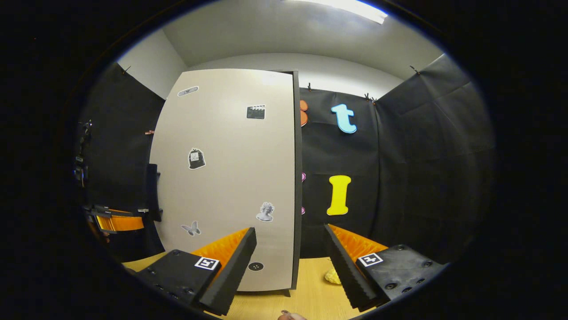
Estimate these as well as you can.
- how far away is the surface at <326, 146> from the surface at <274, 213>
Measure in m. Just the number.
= 0.707
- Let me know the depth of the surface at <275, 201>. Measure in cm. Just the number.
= 30.8
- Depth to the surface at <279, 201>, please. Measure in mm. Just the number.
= 309
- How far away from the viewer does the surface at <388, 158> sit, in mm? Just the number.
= 804
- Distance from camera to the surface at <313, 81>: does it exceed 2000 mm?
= No
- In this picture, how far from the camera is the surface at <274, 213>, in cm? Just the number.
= 30.4
